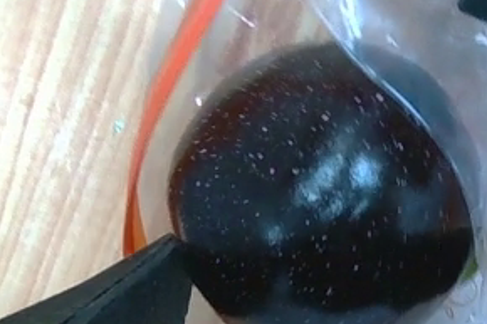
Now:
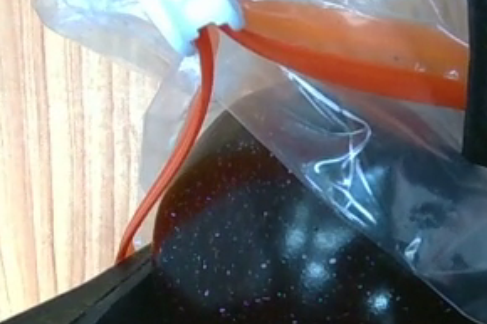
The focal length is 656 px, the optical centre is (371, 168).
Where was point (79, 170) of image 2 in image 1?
[85, 37]
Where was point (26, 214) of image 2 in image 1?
[13, 65]
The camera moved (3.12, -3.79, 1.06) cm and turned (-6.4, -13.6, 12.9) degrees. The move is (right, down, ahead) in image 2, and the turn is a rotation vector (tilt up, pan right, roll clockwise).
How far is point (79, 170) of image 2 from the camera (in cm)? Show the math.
Same point in image 1: (85, 37)
Lens distortion: small
Corrected for the turn = (85, 37) rotated by (6.4, 13.6, -12.9) degrees = (222, 20)
Disparity in y = 20 - 170 = -150 px
Pixels from centre = 20 - 168 = -148 px
Depth = (focal length × move down - pixels from centre × move ahead) / disparity = (656 × (-3.79) - (-148) × 1.06) / (-150) = (-2486.24 - (-156.88)) / (-150) = -2329.36 / (-150) = 15.5 cm
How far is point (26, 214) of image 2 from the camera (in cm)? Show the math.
Same point in image 1: (13, 65)
Lens distortion: small
Corrected for the turn = (13, 65) rotated by (6.4, 13.6, -12.9) degrees = (170, 62)
Disparity in y = 62 - 214 = -152 px
Pixels from centre = 62 - 168 = -106 px
Depth = (focal length × move down - pixels from centre × move ahead) / disparity = (656 × (-3.79) - (-106) × 1.06) / (-152) = (-2486.24 - (-112.36)) / (-152) = -2373.88 / (-152) = 15.6 cm
